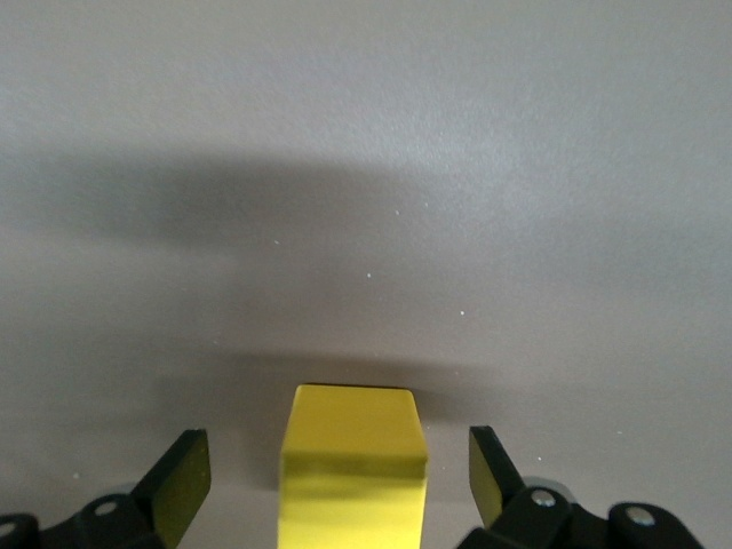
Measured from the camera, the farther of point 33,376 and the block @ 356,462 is point 33,376.
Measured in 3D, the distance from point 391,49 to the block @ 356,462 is 150 millimeters.
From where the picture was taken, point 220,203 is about 177 millimeters away.
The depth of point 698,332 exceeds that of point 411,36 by 28 millimeters.
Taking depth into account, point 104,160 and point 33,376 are 99 millimeters apart.
